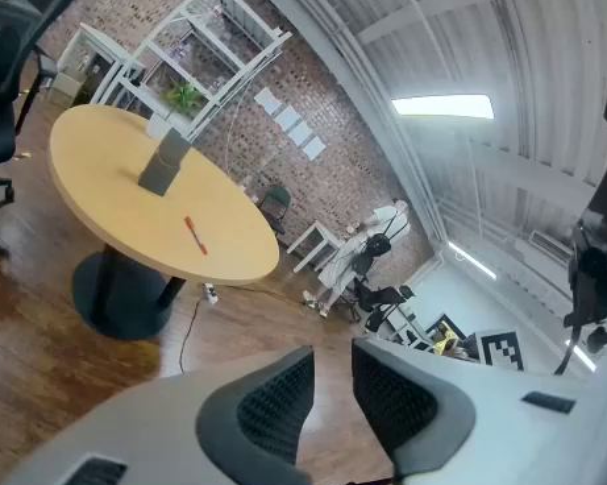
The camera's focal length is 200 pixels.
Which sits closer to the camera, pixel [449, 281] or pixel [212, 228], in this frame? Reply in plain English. Pixel [212, 228] sits closer.
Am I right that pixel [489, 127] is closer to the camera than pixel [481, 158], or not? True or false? true
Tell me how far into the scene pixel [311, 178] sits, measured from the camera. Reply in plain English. It's about 2.53 metres away.
